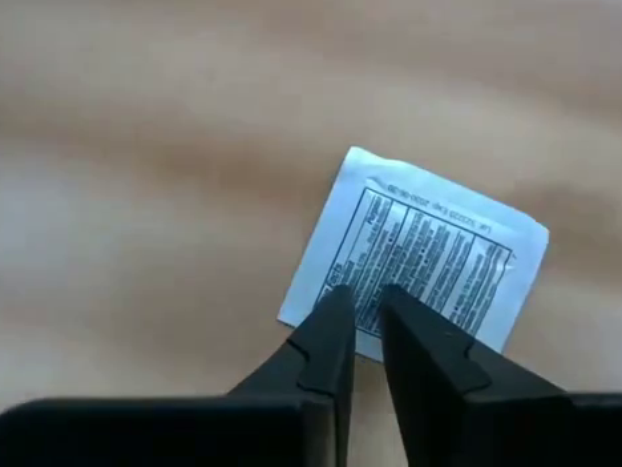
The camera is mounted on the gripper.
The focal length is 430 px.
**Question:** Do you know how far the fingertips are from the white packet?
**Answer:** 2.0 cm

